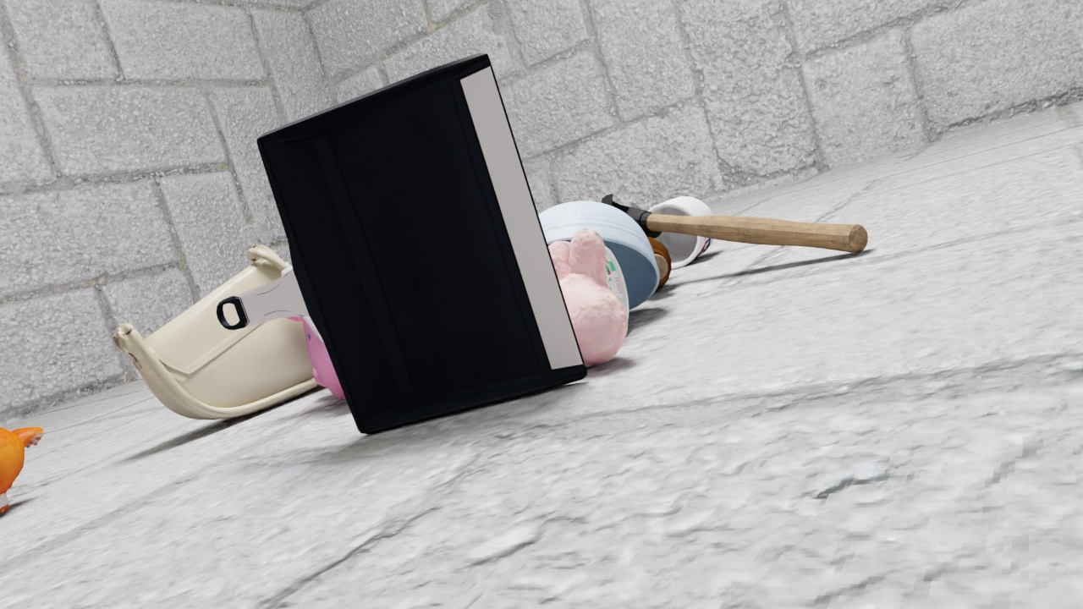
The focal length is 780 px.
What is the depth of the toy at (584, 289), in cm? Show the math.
Endpoints: (573, 236), (613, 358)
Physical size: about 9.9 cm
Apparent size = sqrt((613 - 573)^2 + (358 - 236)^2) = 128 px
Distance = focal length * physical size / apparent size = 780 * 9.9 / 128 = 60.3 cm
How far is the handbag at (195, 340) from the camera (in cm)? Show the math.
Endpoints: (128, 357), (289, 264)
Physical size: about 22.3 cm
Apparent size = sqrt((289 - 128)^2 + (357 - 264)^2) = 186 px
Distance = focal length * physical size / apparent size = 780 * 22.3 / 186 = 93.5 cm
